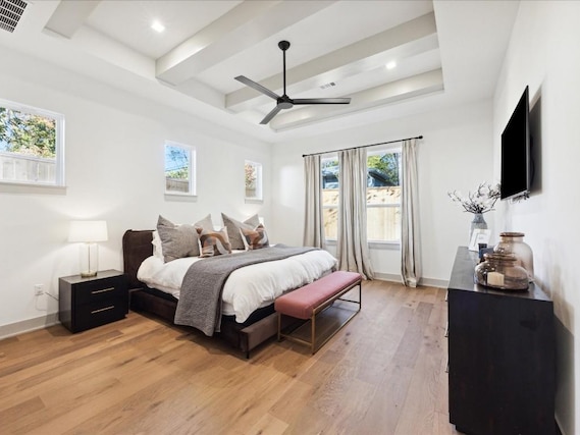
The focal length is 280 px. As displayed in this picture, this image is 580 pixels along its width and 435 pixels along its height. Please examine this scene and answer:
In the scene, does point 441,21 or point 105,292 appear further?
point 105,292

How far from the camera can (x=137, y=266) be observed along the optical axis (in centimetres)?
349

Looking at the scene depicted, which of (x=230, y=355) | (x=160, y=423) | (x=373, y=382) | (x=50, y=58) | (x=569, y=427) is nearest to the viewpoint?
(x=569, y=427)

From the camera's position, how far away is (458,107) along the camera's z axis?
4230 millimetres

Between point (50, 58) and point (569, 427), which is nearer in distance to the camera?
point (569, 427)

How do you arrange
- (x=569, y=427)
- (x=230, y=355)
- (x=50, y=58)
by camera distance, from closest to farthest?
(x=569, y=427), (x=230, y=355), (x=50, y=58)

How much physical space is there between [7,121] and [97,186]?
0.96 meters

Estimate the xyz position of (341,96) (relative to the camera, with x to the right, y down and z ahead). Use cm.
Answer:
(81, -190, 438)

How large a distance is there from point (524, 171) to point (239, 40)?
2.55 metres

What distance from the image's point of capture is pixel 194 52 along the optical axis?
284 centimetres

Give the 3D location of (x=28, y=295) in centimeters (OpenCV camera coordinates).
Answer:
(-265, 79, 278)

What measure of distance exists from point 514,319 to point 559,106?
1094 mm

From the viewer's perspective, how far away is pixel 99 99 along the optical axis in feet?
11.0

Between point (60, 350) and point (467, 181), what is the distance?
17.2 ft

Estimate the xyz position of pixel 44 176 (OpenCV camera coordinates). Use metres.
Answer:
(-2.63, -0.44, 2.94)

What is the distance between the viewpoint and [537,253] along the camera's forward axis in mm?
1851

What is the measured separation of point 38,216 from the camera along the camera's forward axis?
9.34ft

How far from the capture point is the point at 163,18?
8.56 feet

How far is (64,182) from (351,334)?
346cm

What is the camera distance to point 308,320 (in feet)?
10.2

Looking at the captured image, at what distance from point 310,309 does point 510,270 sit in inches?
56.7

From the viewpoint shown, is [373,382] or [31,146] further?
[31,146]

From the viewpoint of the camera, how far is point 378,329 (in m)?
2.89
